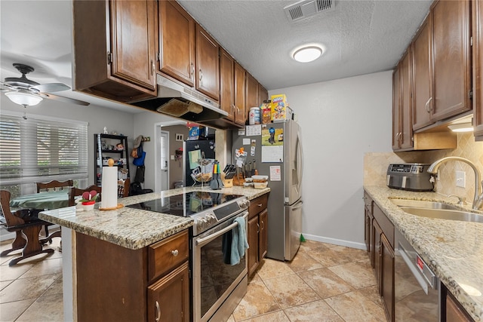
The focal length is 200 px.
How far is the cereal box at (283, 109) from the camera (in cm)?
235.9
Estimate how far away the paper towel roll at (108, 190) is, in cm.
125.3
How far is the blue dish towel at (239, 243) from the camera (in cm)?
150.7
